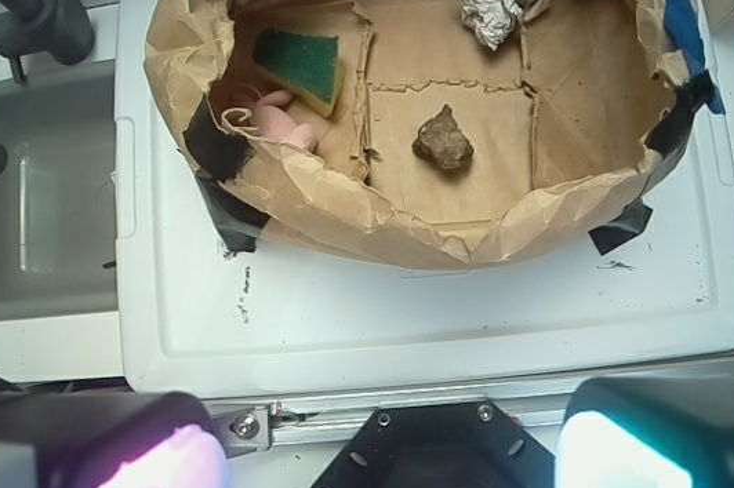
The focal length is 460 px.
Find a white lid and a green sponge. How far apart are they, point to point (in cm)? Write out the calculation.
White lid: at (442, 317), depth ≈ 27.7 cm
Green sponge: at (297, 57), depth ≈ 26.9 cm
Difference in the image plane ≈ 17.9 cm
Depth difference = 27.7 − 26.9 = 0.8 cm
Total distance = √(difference in the image plane² + depth difference²) = √(17.9² + 0.8²) = 17.9 cm
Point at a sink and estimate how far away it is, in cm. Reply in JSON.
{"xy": [29, 197], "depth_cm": 37.0}
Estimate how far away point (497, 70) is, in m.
0.290
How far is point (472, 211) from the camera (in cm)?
28.1
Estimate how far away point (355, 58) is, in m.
0.295
